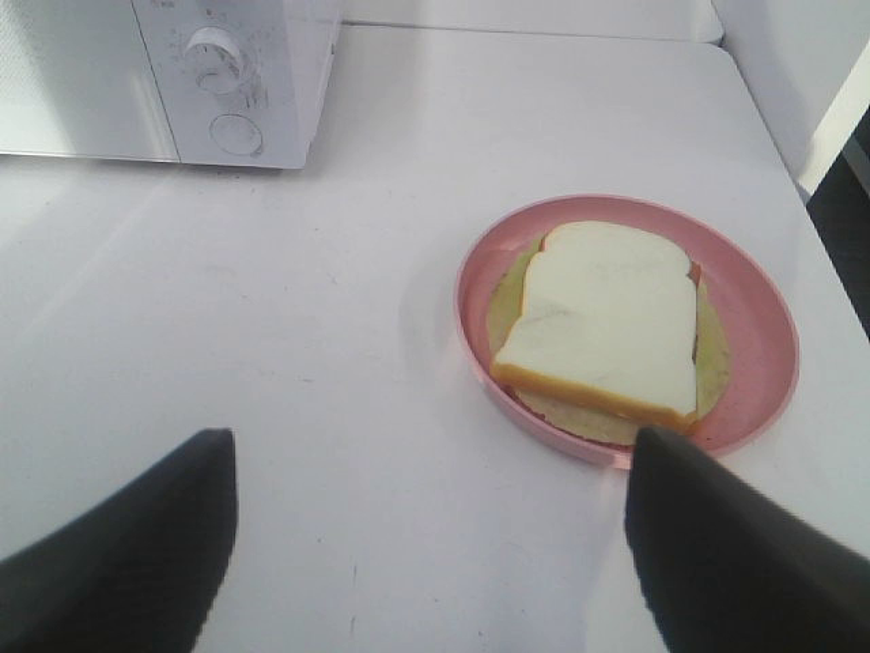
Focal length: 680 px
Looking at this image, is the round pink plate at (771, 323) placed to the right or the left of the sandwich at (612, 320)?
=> Right.
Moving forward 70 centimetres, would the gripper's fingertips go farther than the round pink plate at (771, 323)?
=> Yep.
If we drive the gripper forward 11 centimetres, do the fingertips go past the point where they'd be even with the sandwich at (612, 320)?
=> Nope.
